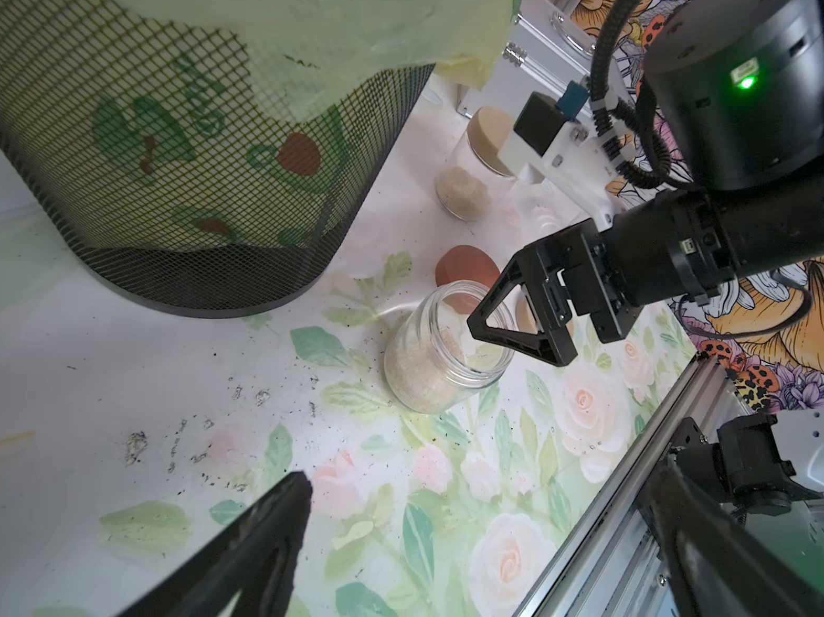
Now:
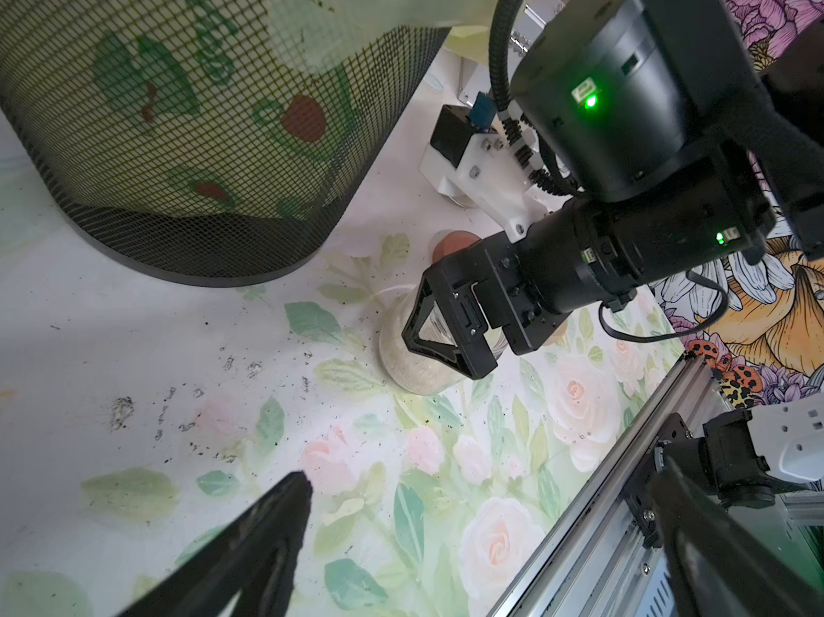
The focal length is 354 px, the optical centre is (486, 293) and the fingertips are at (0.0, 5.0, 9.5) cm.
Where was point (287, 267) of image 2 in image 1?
[291, 293]
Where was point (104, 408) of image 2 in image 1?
[119, 443]
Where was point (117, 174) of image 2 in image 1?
[122, 220]
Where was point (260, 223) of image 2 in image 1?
[262, 253]
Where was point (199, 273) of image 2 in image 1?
[206, 306]
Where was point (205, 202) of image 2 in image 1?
[209, 236]
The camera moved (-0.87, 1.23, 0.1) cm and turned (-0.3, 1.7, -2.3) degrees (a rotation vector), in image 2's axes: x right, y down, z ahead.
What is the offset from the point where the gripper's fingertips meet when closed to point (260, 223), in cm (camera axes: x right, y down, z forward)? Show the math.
Same point in image 1: (262, 253)
Lens distortion: small, but non-square pixels can throw off triangulation
Estimated depth ≈ 25.3 cm
Right of the camera ≈ -16.2 cm
Down from the camera ≈ -4.7 cm
From the fingertips = (right, down, depth) - fingertips = (-16.2, -4.7, 25.3) - (0.0, 5.0, 9.5) = (-16.2, -9.7, 15.8) cm
Between the fingers? no
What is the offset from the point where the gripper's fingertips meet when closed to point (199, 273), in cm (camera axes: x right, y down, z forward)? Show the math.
Same point in image 1: (206, 306)
Lens distortion: small, but non-square pixels can throw off triangulation
Estimated depth ≈ 25.2 cm
Right of the camera = (x - centre x) · depth / focal length = (199 - 486) · 25.2 / 354 = -20.4 cm
Down from the camera = (y - centre y) · depth / focal length = (273 - 293) · 25.2 / 354 = -1.4 cm
From the fingertips = (right, down, depth) - fingertips = (-20.4, -1.4, 25.2) - (0.0, 5.0, 9.5) = (-20.4, -6.4, 15.7) cm
Between the fingers? no
